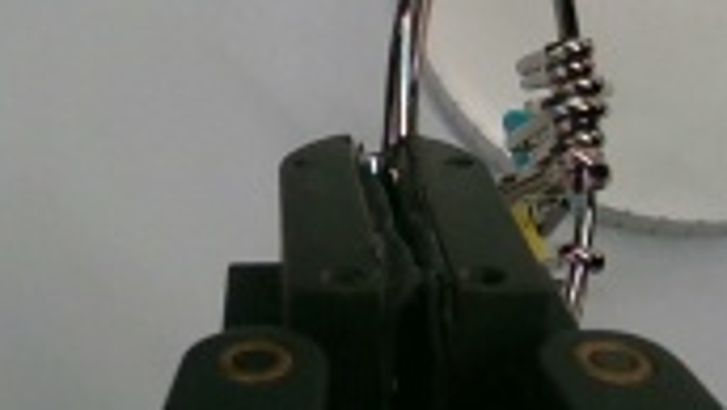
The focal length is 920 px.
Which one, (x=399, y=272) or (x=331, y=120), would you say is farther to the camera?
(x=331, y=120)

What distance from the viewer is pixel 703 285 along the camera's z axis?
278 mm

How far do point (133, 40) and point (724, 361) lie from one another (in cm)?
21.4

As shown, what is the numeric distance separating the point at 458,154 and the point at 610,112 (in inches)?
6.79

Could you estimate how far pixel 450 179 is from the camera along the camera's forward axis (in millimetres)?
107

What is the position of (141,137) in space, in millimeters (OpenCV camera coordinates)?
(-75, -23, 304)

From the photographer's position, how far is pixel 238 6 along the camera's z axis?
1.027 ft

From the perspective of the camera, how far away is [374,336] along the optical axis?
0.080 meters

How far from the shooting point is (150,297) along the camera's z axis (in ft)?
0.954

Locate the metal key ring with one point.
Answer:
[483, 35]

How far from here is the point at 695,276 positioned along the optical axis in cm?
27.9

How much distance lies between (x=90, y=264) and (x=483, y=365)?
0.236 metres

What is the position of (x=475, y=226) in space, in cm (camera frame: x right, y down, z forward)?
(1.1, 0.2, 9.2)

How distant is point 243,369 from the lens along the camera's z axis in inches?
2.91

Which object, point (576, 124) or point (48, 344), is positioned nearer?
point (576, 124)

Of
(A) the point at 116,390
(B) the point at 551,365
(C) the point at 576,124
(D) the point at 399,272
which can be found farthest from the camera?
(A) the point at 116,390

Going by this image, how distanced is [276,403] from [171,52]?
0.259m

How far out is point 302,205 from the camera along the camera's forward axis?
0.096 meters
